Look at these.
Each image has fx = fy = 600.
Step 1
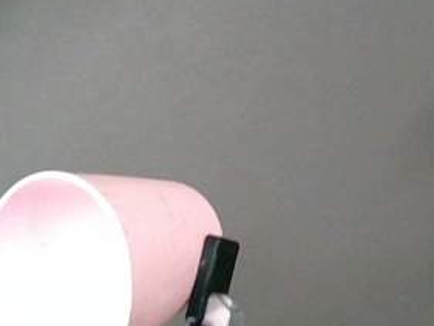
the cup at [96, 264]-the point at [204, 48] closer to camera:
The cup at [96, 264].
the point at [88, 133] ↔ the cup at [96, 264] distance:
0.46 metres.
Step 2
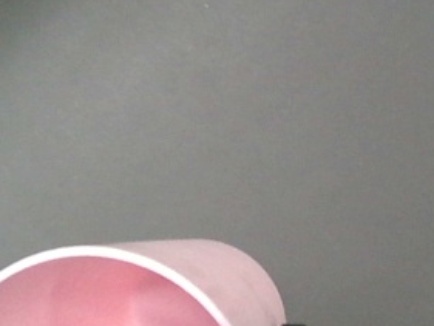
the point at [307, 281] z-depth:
0.61 metres.
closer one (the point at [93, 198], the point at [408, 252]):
The point at [408, 252].
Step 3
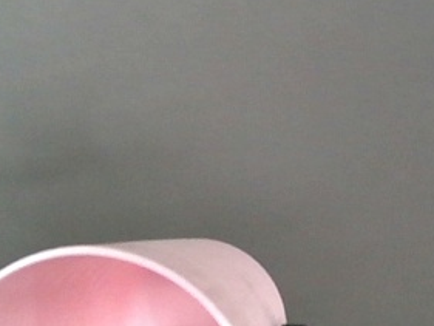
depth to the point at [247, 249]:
0.72 metres.
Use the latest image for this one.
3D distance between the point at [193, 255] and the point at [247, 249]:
0.55 metres.
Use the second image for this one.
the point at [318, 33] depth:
0.54 metres.
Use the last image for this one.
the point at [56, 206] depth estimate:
0.76 metres.
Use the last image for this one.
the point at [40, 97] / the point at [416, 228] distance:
0.46 metres.
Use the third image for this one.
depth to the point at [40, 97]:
0.73 metres.
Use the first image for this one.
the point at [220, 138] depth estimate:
0.65 metres.
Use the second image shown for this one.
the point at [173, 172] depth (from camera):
0.62 metres.
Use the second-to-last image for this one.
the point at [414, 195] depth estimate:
0.55 metres.
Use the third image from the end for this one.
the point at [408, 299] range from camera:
0.65 metres.
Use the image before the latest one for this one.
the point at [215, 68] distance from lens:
0.58 metres.
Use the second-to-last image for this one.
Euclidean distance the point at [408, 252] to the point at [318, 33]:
0.23 metres.
